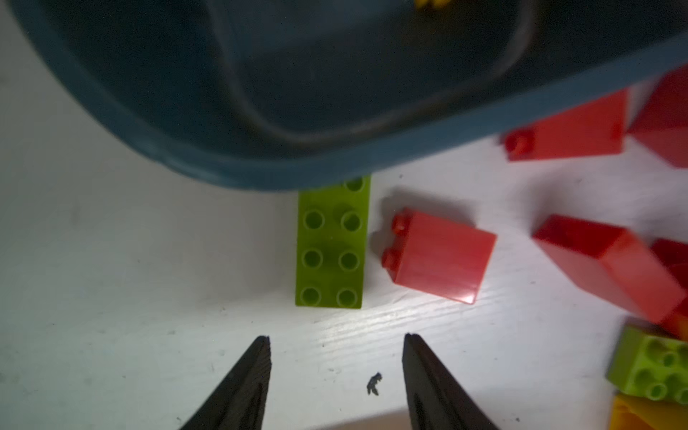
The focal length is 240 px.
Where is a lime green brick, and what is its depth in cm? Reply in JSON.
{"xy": [333, 208], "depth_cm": 10.6}
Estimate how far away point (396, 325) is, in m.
0.124
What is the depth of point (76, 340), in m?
0.122
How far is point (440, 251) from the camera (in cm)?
10.5
